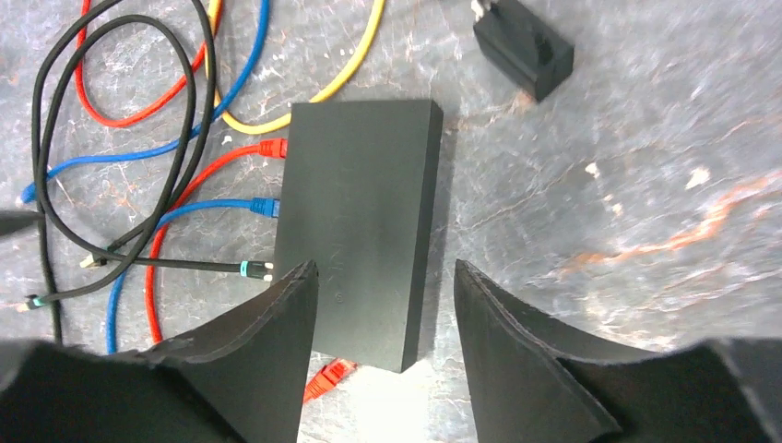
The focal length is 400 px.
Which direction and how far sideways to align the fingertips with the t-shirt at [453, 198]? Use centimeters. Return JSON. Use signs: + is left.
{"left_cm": null}

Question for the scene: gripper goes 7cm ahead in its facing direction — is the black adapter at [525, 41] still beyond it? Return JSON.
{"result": true}

